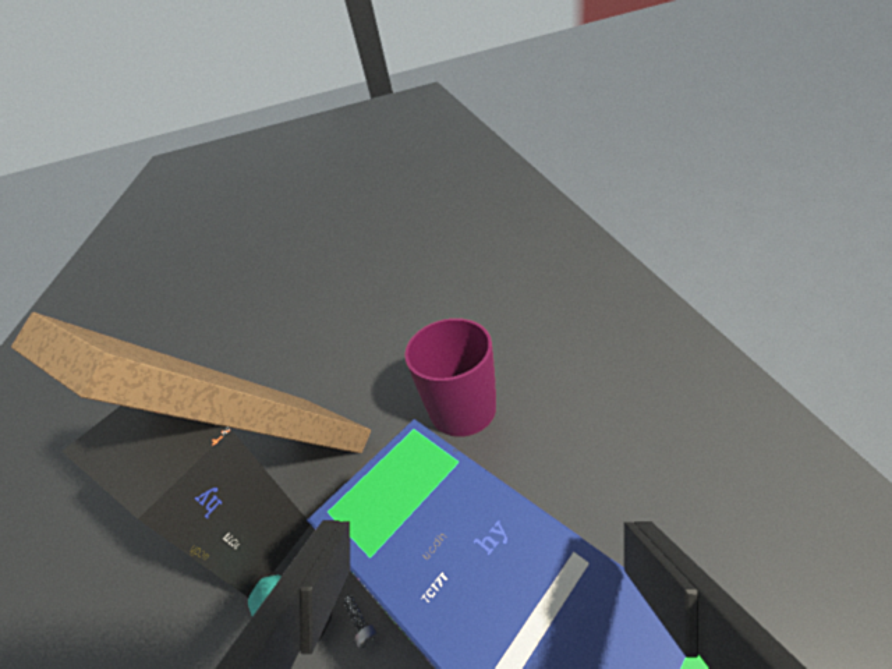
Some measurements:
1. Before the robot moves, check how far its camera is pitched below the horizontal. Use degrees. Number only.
41
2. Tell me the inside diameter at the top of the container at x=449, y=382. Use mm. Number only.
46
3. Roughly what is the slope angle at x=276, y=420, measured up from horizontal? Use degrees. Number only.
90
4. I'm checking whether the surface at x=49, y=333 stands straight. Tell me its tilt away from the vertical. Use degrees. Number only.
62
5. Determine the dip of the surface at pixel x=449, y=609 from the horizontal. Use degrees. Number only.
0
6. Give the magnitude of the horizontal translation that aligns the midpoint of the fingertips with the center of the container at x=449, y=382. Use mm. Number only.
134
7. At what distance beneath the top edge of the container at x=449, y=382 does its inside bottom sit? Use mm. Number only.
50
